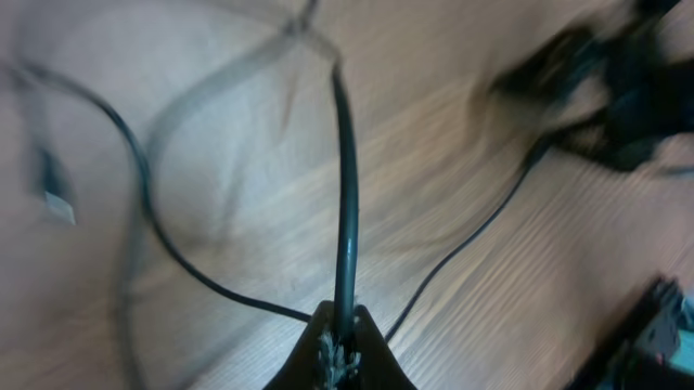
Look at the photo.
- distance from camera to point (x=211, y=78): 250 millimeters
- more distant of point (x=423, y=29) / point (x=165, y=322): point (x=423, y=29)
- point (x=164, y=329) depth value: 242 millimeters
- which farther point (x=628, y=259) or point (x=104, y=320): point (x=628, y=259)
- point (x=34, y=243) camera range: 214 millimeters
